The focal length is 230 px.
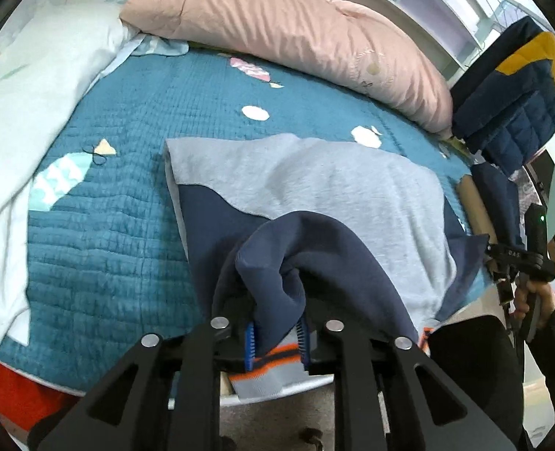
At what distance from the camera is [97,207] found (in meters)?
0.16

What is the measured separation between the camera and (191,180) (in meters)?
0.18

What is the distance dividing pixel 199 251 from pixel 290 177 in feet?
0.35

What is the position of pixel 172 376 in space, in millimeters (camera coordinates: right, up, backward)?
(-39, -57, -65)

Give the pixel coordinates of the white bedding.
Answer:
(26, 109)

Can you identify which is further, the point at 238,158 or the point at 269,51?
the point at 269,51

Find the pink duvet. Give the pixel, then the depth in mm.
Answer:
(299, 35), 330 mm

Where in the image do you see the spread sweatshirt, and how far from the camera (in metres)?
[314,186], 0.213 metres

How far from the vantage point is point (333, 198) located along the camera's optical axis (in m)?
0.22

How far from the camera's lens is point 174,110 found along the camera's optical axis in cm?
25.8

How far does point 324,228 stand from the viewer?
130 millimetres

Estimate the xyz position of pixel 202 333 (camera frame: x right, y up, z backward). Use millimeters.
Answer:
(-27, -39, -71)

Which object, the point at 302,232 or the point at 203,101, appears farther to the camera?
the point at 203,101

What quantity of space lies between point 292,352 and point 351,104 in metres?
0.52

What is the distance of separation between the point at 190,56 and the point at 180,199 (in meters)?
0.37

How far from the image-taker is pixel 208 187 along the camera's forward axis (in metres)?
0.18

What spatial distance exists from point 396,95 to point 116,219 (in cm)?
63.7

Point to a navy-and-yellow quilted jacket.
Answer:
[516,79]

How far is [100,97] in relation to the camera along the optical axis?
0.22 meters

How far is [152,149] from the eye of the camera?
0.707ft

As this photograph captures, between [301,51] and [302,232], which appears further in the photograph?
[301,51]
